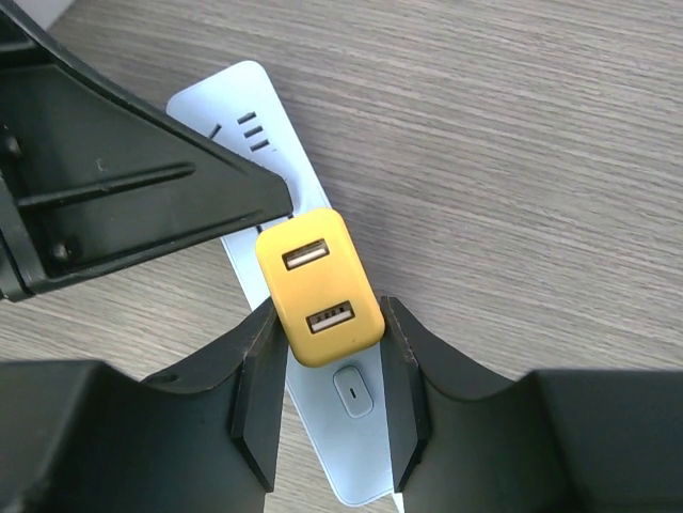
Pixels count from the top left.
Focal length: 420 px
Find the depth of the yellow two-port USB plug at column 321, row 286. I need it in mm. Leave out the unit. 120
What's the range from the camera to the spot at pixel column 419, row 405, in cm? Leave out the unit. 7.0
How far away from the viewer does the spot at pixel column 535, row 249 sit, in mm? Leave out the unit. 183
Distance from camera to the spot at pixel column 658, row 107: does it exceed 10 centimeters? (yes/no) Yes.
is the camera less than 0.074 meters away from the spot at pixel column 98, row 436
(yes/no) Yes.
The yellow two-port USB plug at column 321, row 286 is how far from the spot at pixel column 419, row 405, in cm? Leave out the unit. 5.6
